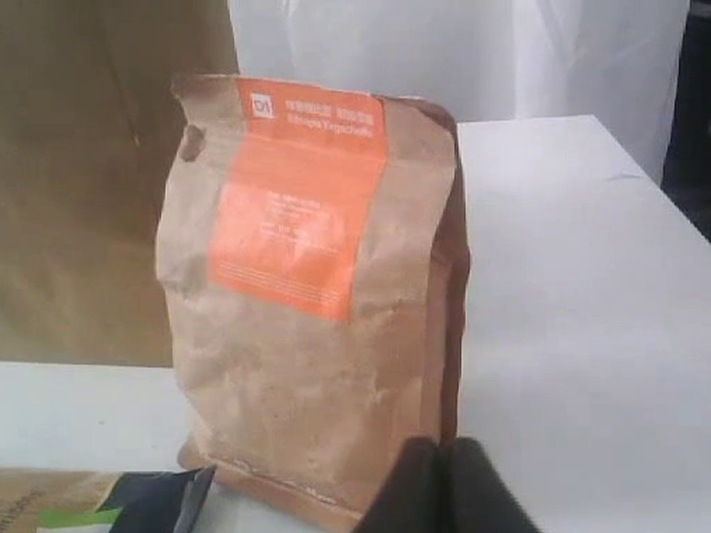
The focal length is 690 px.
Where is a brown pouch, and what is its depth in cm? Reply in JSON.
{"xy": [314, 253], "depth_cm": 26.6}
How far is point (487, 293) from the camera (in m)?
0.465
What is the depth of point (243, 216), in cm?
28.1
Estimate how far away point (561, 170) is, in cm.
62.5
